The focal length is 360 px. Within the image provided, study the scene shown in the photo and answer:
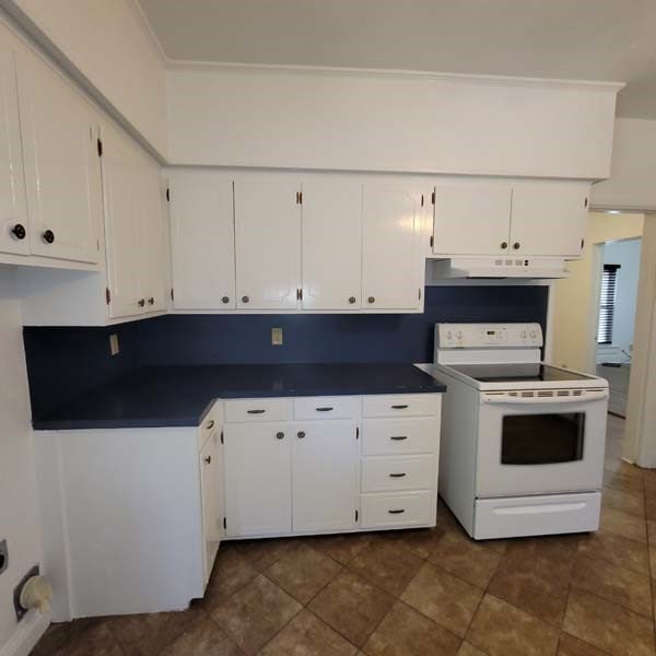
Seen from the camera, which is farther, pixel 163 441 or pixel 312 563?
pixel 312 563

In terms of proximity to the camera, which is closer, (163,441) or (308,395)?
(163,441)

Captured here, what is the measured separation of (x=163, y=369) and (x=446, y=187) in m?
2.18

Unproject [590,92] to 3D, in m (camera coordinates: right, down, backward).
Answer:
(1.59, -1.43, -2.20)

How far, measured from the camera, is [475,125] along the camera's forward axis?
216cm

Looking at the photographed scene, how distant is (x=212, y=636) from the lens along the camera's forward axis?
155cm

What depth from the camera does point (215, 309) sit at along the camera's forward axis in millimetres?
2213

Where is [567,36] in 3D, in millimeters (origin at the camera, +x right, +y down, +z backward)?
(1169, -1419, -1768)

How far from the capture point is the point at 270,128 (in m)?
2.07

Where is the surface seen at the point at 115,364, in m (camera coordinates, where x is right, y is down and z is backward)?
(-1.26, 0.22, -2.15)

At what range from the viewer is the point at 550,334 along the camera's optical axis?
2.73 meters

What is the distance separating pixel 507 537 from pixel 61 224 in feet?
8.78

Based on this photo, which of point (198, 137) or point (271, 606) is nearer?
point (271, 606)

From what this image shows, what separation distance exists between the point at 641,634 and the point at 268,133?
3003mm

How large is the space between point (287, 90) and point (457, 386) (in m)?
2.02

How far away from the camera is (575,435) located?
215 cm

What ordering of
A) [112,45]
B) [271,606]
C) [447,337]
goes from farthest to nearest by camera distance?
[447,337] > [271,606] > [112,45]

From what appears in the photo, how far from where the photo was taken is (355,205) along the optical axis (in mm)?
2203

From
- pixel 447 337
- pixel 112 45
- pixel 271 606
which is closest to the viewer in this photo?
pixel 112 45

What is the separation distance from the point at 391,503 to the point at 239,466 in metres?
0.91

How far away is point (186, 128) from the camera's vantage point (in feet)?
6.70

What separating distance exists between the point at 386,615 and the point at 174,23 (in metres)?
2.89

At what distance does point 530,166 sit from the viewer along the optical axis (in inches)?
87.1
